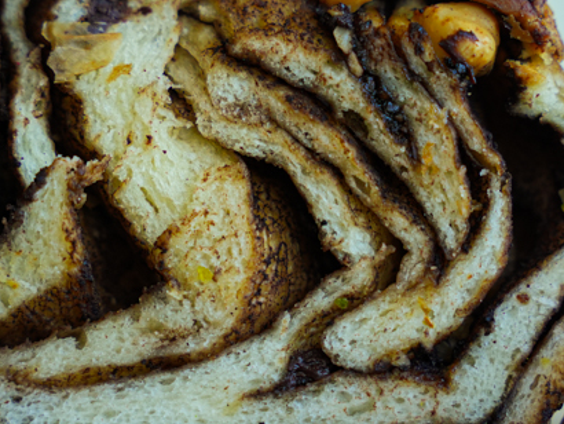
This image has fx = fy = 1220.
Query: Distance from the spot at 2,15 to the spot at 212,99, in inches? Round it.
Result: 1
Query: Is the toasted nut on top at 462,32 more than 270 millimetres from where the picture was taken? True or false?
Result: False.
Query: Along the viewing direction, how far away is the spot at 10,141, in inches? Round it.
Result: 6
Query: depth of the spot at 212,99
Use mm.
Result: 154
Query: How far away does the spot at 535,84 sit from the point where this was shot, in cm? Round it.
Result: 15
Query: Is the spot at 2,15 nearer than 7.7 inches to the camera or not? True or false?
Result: True.
